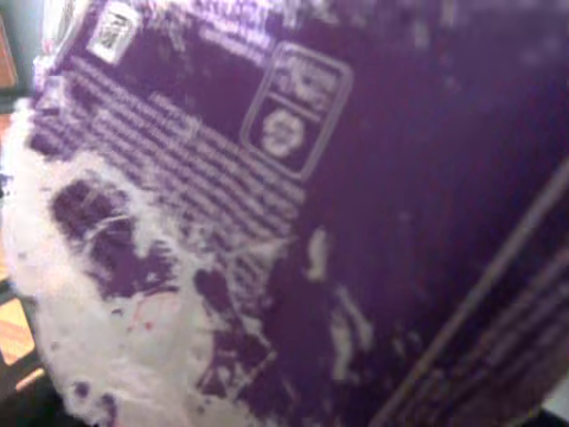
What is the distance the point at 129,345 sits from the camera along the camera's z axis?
0.189 feet

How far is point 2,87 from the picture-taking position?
0.454 feet

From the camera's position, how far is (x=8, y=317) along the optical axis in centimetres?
15.1

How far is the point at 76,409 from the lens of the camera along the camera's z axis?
0.192ft

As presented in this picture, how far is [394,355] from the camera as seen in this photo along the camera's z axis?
2.12 inches

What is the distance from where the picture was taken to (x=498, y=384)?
55 mm

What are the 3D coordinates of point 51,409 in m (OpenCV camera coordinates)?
(-0.039, 0.033, 0.061)

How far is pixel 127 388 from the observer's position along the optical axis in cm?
5.7

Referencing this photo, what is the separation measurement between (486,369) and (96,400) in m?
0.057

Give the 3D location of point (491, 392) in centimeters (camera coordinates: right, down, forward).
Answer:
(2.9, 2.5, 5.5)

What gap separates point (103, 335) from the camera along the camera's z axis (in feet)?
0.192

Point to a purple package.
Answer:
(419, 178)
